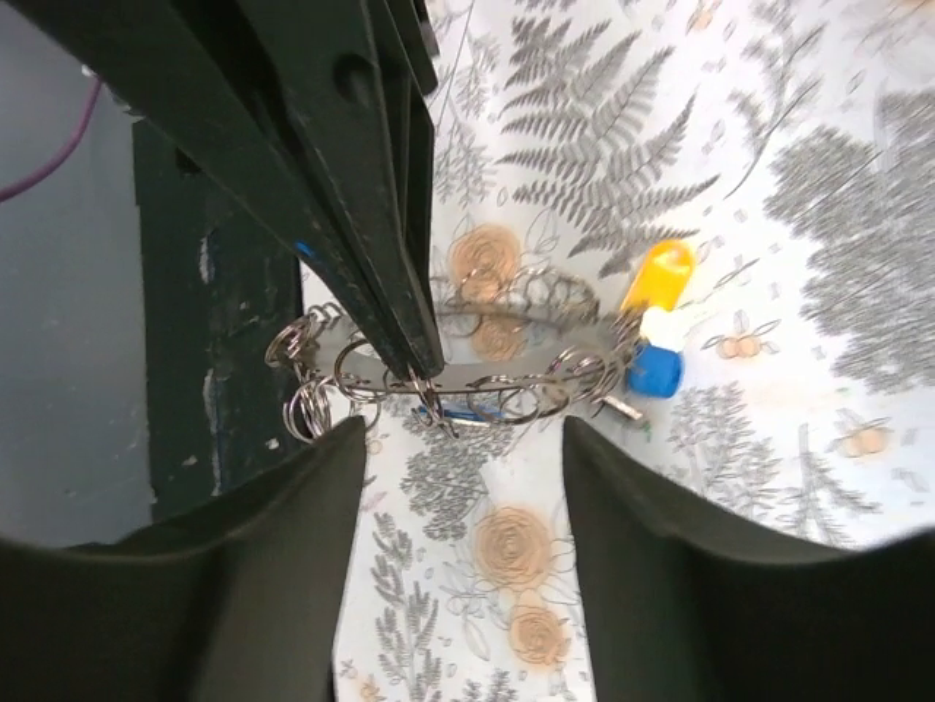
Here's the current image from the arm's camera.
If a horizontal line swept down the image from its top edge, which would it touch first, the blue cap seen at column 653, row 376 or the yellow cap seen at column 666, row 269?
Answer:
the yellow cap
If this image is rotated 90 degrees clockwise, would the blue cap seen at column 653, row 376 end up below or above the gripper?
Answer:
below
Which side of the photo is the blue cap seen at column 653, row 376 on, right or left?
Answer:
right
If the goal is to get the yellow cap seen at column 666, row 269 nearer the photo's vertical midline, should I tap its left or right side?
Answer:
right
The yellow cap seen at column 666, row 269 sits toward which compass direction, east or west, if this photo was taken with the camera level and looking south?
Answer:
west
